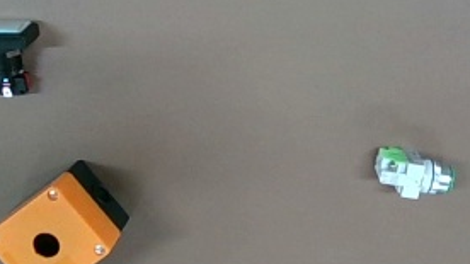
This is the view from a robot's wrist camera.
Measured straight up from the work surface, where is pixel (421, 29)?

Approx. 0.000 m.

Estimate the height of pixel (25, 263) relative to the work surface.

Approx. 0.062 m.

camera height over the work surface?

Approx. 0.548 m.

